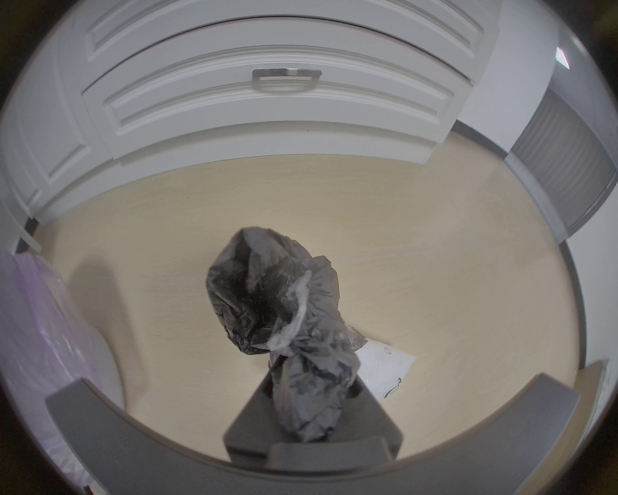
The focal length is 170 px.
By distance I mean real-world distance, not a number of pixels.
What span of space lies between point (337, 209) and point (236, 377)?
0.275 meters

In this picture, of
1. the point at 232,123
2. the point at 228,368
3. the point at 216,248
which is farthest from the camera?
the point at 232,123

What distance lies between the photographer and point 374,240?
0.821 ft

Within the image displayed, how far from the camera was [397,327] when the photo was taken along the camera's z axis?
188 mm

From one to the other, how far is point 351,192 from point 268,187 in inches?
6.05

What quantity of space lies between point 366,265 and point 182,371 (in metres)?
0.274

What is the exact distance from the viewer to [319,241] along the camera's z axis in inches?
9.42

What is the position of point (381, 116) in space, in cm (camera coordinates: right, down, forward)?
(15.0, -26.6, 26.7)

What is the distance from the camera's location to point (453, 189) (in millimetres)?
374

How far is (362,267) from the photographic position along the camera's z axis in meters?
0.226

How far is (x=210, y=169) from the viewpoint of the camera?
301mm

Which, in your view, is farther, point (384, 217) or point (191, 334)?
point (384, 217)

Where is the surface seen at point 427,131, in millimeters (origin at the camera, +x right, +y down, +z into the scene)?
(285, -278, 293)

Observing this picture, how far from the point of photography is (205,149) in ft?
0.919

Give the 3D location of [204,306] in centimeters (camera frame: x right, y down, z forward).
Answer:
(-12.7, 7.3, 17.9)

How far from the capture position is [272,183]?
0.290 metres

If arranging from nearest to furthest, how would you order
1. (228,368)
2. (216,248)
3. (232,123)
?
(228,368)
(216,248)
(232,123)

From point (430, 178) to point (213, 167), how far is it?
0.540m

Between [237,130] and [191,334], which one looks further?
[237,130]

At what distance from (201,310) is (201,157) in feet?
1.024

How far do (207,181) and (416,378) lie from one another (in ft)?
1.531

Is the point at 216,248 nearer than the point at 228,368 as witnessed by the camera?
No

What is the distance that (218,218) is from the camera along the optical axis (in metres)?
0.243
